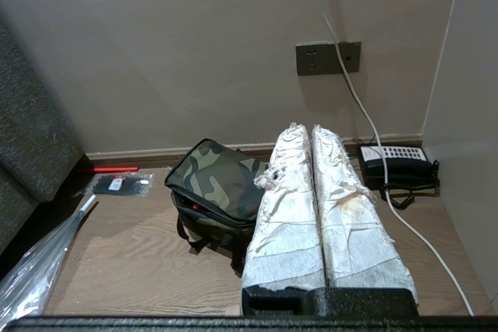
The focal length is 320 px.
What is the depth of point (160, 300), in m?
0.781
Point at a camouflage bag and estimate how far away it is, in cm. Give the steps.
Pixel: (214, 184)
Endpoints: (195, 249), (226, 147)
Size in pixels = √((226 − 195)² + (249 − 147)²) = 107 px
Real size ≈ 29.9 cm
Depth = focal length × real size / size in pixels = 320 × 29.9 / 107 = 89.4 cm
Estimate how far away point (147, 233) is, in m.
0.937
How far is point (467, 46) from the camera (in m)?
0.747
